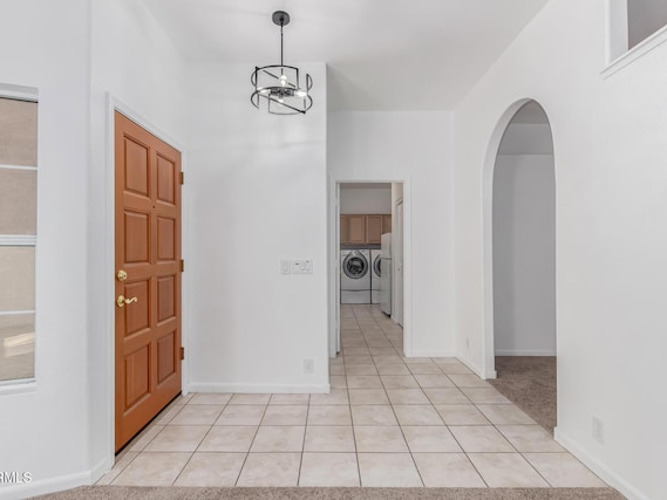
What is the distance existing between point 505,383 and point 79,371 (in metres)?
3.16

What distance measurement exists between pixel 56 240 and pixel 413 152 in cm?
339

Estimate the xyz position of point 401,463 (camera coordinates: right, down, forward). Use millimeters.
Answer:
(370, 1167, 2025)

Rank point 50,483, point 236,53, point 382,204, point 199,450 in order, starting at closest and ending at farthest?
point 50,483
point 199,450
point 236,53
point 382,204

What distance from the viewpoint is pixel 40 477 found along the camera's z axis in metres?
1.70

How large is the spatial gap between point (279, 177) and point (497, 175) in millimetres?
2534

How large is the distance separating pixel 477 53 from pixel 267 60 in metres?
1.67

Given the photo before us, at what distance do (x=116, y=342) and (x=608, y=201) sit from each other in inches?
105

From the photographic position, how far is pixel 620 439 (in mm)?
1769

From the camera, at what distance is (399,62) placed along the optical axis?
10.0ft

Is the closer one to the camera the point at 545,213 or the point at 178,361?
the point at 178,361

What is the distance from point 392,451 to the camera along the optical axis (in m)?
2.15

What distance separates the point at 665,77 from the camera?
1549 millimetres

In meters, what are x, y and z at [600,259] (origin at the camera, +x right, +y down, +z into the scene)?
(1.36, 0.05, 1.92)

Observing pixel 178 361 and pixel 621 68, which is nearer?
pixel 621 68

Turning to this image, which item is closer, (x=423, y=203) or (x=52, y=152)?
(x=52, y=152)

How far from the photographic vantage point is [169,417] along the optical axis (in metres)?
2.57

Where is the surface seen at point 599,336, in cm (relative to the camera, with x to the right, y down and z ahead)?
(136, 44, 192)

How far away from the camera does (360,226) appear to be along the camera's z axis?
800cm

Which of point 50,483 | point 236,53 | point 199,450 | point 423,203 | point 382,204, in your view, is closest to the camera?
point 50,483

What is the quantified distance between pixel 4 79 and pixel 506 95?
3133mm

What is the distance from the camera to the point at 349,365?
380cm

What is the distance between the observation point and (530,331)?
415 cm
